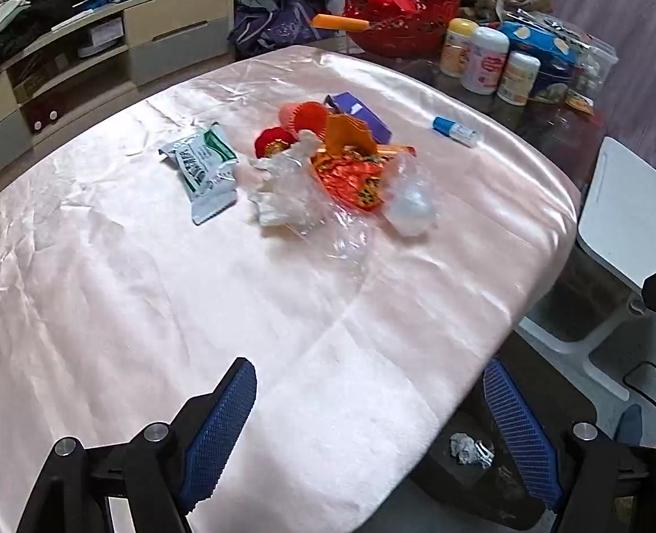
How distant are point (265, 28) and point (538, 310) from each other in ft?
4.997

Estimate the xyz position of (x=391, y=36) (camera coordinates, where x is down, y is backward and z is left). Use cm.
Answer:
(-36.5, -46.3, -8.9)

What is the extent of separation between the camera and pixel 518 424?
0.077 metres

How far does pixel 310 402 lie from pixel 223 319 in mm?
79

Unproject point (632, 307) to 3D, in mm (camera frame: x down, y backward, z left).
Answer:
(69, -419, -504)

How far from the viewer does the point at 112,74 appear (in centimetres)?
118.8

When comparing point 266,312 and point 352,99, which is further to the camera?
point 352,99

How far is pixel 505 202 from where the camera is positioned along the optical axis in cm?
29.7

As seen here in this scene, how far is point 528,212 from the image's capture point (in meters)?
0.289

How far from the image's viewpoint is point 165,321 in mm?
219

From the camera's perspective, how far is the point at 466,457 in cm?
47.2

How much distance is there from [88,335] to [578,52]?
771mm

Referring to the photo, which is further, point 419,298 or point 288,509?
point 419,298

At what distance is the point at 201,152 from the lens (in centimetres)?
30.6

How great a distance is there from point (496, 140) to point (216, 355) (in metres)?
0.353

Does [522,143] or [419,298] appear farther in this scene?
[522,143]

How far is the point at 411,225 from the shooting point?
25.2 cm

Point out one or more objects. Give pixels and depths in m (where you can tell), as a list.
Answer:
- small blue-white tube (454,128): 0.353 m
- purple box (357,114)
- green-white wrapper (201,170): 0.282 m
- pink cloth (144,301): 0.227 m
